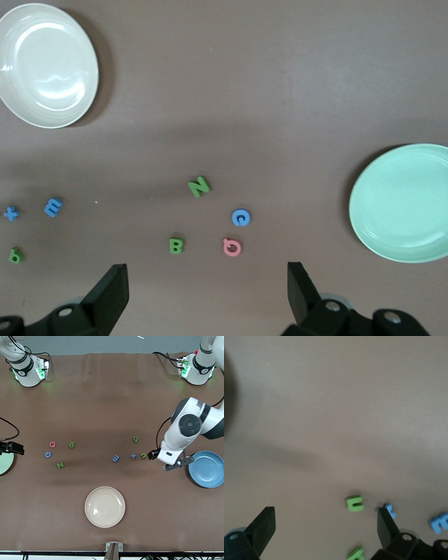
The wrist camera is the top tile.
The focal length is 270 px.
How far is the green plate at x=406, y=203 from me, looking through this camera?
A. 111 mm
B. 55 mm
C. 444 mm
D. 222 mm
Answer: C
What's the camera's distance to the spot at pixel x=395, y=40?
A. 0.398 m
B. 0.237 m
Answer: A
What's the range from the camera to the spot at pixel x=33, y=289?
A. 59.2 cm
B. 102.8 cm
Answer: A
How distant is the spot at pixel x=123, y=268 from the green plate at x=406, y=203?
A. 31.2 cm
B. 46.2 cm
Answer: B
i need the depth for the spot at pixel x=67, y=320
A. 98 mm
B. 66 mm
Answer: A
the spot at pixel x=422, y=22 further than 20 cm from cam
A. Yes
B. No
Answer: A
